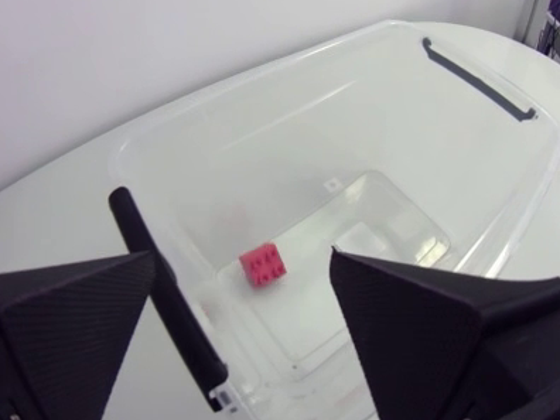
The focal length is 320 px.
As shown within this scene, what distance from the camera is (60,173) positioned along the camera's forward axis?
0.392 meters

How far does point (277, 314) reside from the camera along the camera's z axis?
11.43 inches

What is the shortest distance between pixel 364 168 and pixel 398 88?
113 mm

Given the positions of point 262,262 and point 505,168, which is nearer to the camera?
point 262,262

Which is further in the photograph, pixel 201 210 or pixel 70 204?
pixel 70 204

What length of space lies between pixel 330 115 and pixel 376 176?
0.452 ft

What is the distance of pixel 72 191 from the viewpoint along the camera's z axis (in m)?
0.374

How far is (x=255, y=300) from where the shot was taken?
298mm

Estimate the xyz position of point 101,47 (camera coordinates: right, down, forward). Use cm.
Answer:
(-23.9, -21.8, 34.3)

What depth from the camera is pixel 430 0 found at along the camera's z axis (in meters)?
0.624

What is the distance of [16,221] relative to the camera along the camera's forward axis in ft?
1.137

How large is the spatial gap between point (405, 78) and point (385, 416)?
0.292 metres

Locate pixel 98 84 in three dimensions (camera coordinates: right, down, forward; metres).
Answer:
(-0.259, -0.178, 0.381)

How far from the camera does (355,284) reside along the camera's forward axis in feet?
0.315

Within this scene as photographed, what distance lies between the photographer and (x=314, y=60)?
0.217 meters

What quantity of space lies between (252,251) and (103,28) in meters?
0.344

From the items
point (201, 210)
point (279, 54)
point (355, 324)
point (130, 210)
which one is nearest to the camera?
point (355, 324)

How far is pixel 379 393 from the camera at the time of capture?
0.079 m

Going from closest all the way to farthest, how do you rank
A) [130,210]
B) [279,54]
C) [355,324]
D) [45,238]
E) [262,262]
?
[355,324], [130,210], [262,262], [45,238], [279,54]

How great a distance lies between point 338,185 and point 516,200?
25.3 cm

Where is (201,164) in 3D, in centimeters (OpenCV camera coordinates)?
(-5.4, -3.1, 21.4)

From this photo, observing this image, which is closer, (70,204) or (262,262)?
(262,262)

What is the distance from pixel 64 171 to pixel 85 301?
1.437ft
